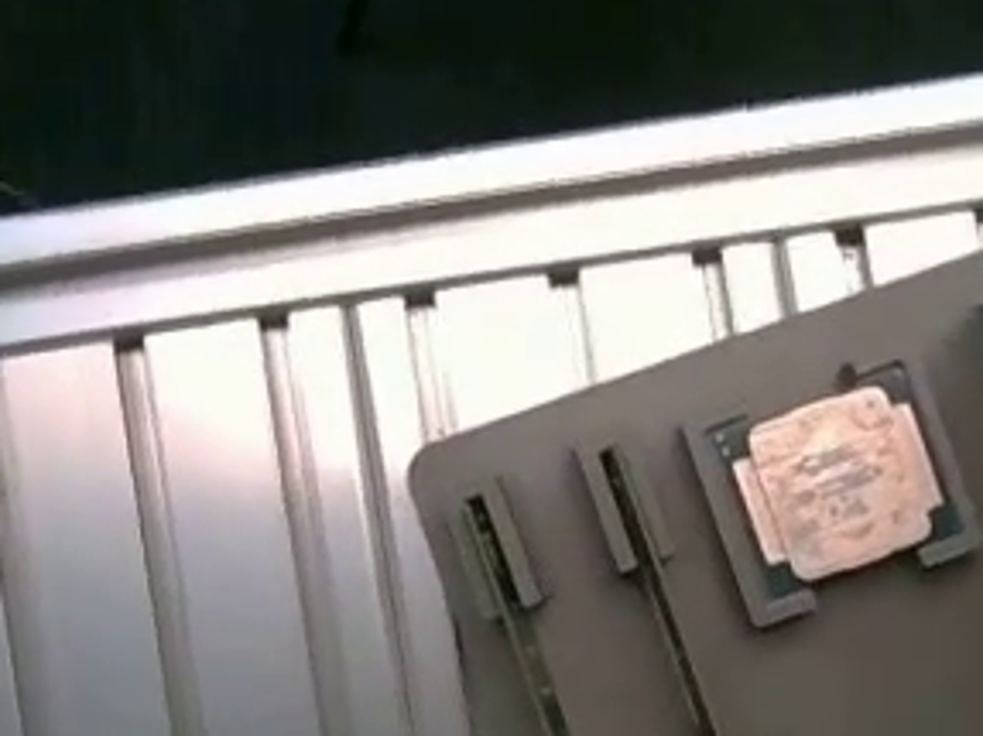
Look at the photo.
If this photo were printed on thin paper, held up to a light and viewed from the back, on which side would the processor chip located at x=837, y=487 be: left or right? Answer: Left
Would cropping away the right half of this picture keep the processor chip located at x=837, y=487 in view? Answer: No
